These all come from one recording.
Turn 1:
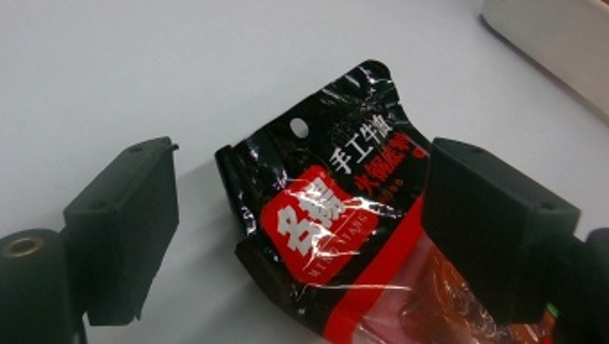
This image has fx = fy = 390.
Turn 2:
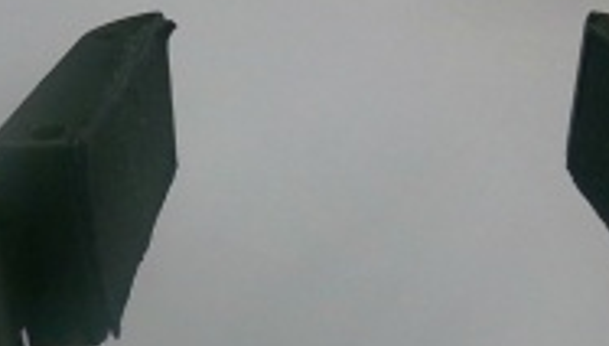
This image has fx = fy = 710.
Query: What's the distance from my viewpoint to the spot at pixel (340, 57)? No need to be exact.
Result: 308 millimetres
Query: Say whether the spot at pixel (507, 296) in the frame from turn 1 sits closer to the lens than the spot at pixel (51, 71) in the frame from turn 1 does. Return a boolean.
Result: true
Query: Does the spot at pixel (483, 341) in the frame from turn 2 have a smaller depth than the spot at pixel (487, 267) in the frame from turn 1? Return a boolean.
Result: false
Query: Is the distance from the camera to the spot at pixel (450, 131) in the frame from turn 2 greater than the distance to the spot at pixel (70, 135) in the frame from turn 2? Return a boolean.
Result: true
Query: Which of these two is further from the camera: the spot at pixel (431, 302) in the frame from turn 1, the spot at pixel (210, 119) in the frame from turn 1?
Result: the spot at pixel (210, 119) in the frame from turn 1
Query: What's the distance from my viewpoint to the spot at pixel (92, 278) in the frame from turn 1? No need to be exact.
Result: 69 millimetres
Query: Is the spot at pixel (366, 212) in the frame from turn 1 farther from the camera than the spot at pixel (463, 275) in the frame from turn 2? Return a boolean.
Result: false
